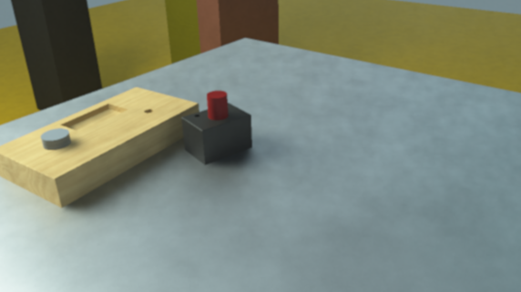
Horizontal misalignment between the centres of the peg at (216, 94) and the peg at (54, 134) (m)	0.183
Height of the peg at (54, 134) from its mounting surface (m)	0.012
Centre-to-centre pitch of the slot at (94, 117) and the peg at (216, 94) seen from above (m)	0.158
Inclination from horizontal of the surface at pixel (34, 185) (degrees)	90
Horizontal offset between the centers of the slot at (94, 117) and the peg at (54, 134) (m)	0.073
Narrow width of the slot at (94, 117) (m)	0.038
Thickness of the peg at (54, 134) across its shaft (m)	0.030
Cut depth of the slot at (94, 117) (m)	0.008
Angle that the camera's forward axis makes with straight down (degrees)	62
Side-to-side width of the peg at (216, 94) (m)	0.023
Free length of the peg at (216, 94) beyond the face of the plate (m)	0.027
